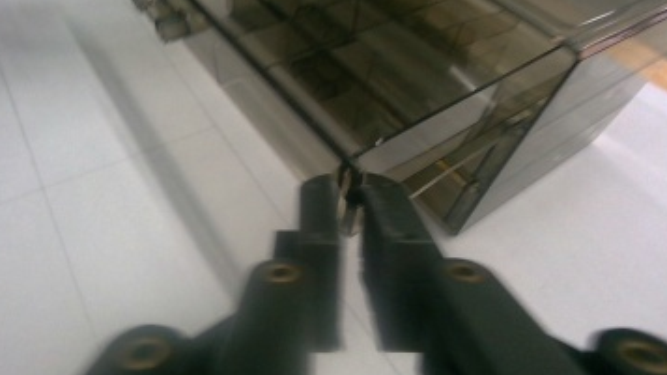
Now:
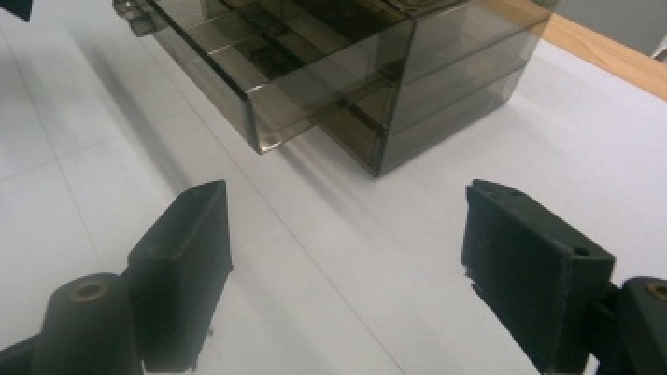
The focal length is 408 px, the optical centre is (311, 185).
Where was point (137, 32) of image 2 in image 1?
[164, 37]
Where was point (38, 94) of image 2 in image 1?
[21, 95]
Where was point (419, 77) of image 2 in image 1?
[545, 125]
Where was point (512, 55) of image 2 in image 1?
[627, 92]
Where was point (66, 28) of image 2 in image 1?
[59, 12]
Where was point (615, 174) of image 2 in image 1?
out of view
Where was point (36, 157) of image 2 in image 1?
[15, 184]
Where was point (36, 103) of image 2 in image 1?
[18, 108]
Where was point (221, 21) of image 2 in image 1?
[252, 18]
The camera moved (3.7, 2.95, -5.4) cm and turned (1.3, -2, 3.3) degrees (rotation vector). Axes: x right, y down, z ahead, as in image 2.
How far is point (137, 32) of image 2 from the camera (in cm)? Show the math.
Same point in image 1: (164, 37)
Lens distortion: small
With the camera's turn undone = (164, 37) rotated by (-1.3, 2, -3.3) degrees = (173, 57)
Parallax in x = 173 - 137 = 36 px
Pixels from centre = 173 - 311 = -138 px
Depth = (focal length × move right - pixels from centre × move ahead) / parallax = (408 × 3.7 - (-138) × (-5.4)) / 36 = (1509.6 - 745.2) / 36 = 764.4 / 36 = 21.2 cm
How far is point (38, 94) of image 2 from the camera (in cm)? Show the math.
Same point in image 1: (21, 95)
Lens distortion: small
With the camera's turn undone = (21, 95) rotated by (-1.3, 2, -3.3) degrees = (39, 123)
Parallax in y = 123 - 94 = 29 px
Pixels from centre = 123 - 185 = -62 px
Depth = (focal length × move down - pixels from centre × move ahead) / parallax = (408 × 2.95 - (-62) × (-5.4)) / 29 = (1203.6 - 334.8) / 29 = 868.8 / 29 = 30.0 cm
